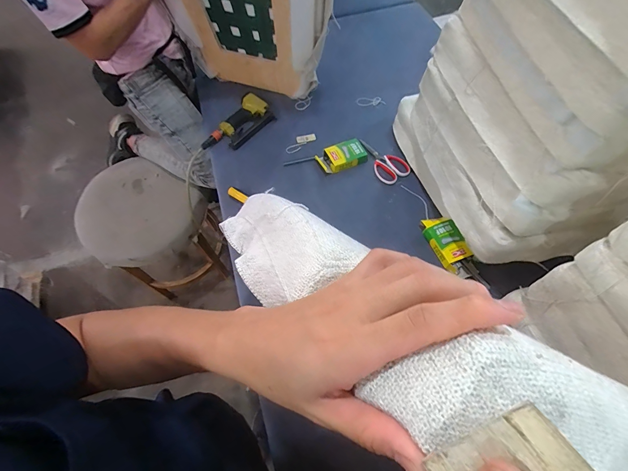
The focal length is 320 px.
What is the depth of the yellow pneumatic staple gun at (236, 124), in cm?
104.4
